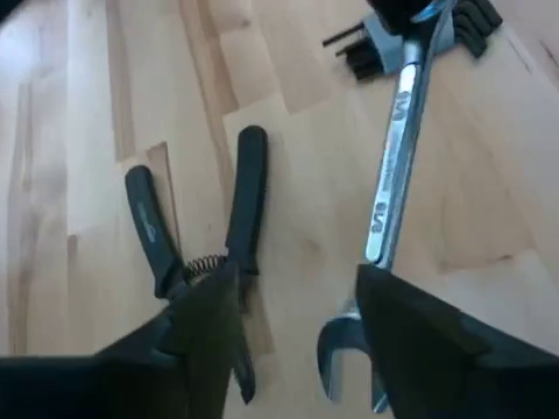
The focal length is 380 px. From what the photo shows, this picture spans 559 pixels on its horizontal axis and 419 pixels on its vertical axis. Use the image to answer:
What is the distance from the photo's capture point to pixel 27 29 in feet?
1.225

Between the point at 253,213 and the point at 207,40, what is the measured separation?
15.6 cm

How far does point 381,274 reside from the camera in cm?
9.7

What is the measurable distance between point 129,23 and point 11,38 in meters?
0.157

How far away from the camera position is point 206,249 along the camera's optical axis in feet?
0.730

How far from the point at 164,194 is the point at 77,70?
171 millimetres

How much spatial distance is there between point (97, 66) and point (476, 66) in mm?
289

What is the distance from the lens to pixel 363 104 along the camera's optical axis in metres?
0.226

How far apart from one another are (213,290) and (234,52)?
0.231 meters

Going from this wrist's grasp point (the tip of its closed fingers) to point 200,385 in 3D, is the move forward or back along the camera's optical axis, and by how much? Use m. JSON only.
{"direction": "back", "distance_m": 0.046}

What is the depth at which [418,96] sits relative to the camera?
11.6 centimetres

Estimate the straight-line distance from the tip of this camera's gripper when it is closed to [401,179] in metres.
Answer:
0.042

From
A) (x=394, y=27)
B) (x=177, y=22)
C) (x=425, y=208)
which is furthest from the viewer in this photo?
(x=177, y=22)

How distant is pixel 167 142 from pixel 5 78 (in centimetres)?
22.5

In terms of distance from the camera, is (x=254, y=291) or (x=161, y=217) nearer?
(x=254, y=291)

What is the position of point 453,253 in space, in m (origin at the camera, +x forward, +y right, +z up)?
(0.182, 0.083, -0.021)

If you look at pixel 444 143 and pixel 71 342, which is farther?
pixel 71 342

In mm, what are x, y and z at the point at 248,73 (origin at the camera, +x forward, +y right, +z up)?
(262, -22, 94)

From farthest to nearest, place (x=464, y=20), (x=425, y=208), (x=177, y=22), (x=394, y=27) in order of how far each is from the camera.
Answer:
(x=177, y=22) > (x=464, y=20) > (x=425, y=208) > (x=394, y=27)

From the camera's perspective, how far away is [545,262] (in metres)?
0.169

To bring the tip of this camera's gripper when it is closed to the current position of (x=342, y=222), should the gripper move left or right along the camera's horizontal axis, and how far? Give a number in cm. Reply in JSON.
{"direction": "right", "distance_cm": 2.8}

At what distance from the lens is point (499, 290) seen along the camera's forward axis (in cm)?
17.0

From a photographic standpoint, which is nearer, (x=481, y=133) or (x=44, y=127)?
(x=481, y=133)

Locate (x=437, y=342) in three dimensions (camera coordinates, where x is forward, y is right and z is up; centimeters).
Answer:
(6.6, 2.7, -2.3)

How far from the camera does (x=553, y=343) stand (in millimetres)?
157

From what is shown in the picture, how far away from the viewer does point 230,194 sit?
0.231 metres

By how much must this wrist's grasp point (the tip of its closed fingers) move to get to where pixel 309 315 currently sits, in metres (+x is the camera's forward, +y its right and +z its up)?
(0.081, 0.009, -0.034)
